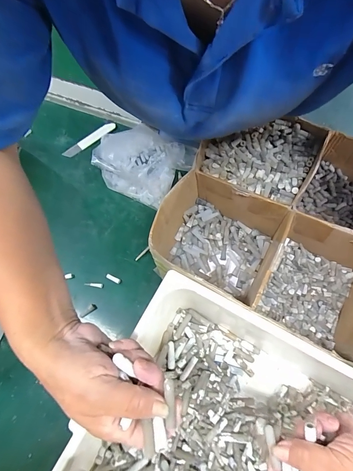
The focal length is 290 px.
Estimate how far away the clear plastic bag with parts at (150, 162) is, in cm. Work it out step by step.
Edge pixels: (93, 149), (171, 185)
Physical span across the line of sight ≈ 14.8 cm
Apparent span = √((171 - 93)² + (185 - 149)²) = 86 px
Distance from the camera = focal length × physical span / apparent span = 290 × 14.8 / 86 = 49.9 cm
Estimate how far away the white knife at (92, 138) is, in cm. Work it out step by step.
Edge pixels: (65, 156), (115, 123)
Physical span across the line of sight ≈ 11.2 cm
Apparent span = √((115 - 65)² + (156 - 123)²) = 60 px
Distance from the camera = focal length × physical span / apparent span = 290 × 11.2 / 60 = 54.1 cm
